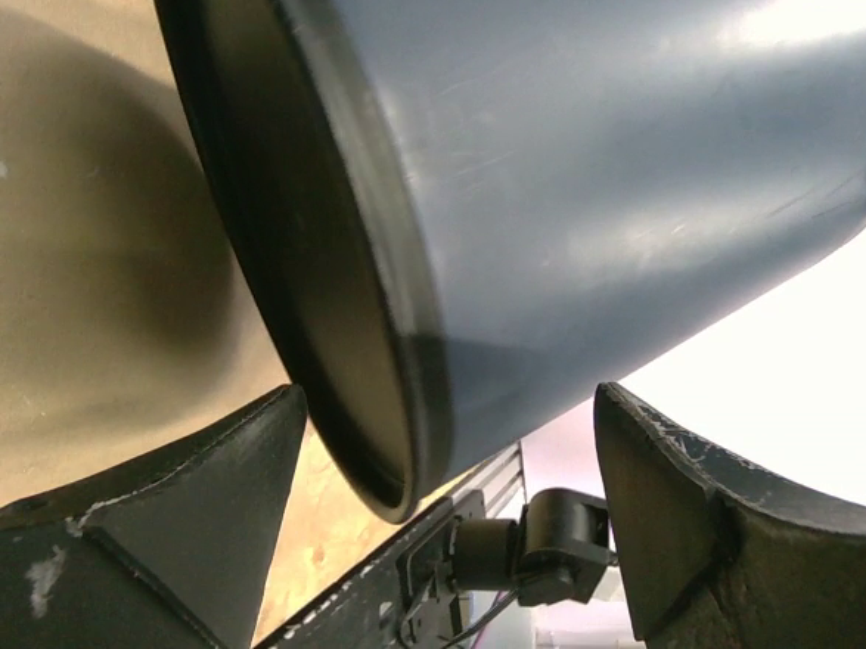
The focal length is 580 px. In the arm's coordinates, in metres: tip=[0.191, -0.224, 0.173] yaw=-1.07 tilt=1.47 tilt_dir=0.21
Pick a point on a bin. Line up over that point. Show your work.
Bin: pixel (620, 192)
Spot straight below the gripper: (447, 396)
Gap right in the image ≈ -0.008 m, after correcting for the viewing angle (in raw pixels, the point is right of the landing spot)
Gap up in the image ≈ 0.046 m
Image right, in the arm's axes = (cos(yaw), sin(yaw)) = (cos(-1.07), sin(-1.07)) = (0.480, -0.877)
Image up, in the arm's axes = (-sin(yaw), cos(yaw)) = (0.877, 0.480)
Move = gap right × image right + gap up × image up = -0.008 × (0.480, -0.877) + 0.046 × (0.877, 0.480) = (0.037, 0.029) m
Goal = tip + move = (0.191, -0.224) + (0.037, 0.029) = (0.228, -0.195) m
Length of the move = √(0.037² + 0.029²) = 0.047 m
Lined up before the move (within 0.02 m)? 0.047 ≥ 0.02, so no
